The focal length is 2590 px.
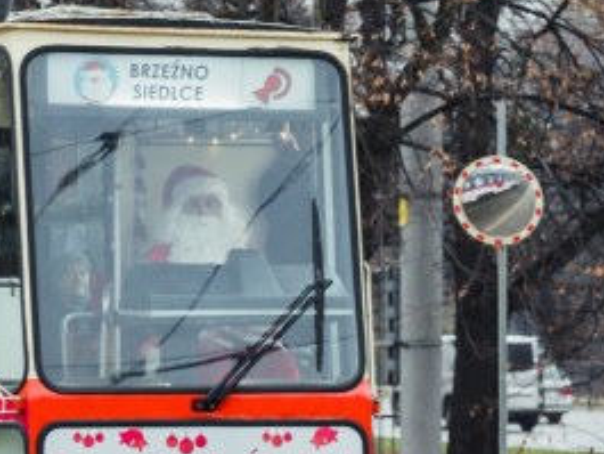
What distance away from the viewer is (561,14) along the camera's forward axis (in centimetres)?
2316

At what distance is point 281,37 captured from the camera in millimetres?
9980

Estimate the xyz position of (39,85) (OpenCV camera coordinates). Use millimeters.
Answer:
(-970, -523, 9575)

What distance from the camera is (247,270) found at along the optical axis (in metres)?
9.65

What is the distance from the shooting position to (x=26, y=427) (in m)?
9.23

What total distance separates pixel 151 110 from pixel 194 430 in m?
1.22

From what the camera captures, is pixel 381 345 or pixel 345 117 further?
pixel 381 345

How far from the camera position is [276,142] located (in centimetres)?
986

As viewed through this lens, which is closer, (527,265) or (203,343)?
(203,343)

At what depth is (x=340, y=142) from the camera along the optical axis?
9993 mm

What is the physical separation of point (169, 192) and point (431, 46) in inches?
490

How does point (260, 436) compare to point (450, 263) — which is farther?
point (450, 263)

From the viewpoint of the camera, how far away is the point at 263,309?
31.6ft

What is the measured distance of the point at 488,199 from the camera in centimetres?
1906

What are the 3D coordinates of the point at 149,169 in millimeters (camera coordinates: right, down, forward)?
(-566, -211, 9605)

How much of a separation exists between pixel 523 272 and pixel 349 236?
54.3ft

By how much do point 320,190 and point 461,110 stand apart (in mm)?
13465

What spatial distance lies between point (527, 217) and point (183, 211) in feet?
31.5

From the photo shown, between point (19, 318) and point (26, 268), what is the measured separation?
0.19 metres

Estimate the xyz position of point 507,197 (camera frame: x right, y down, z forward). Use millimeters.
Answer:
(1495, -216, 19018)

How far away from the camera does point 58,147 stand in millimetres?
9528
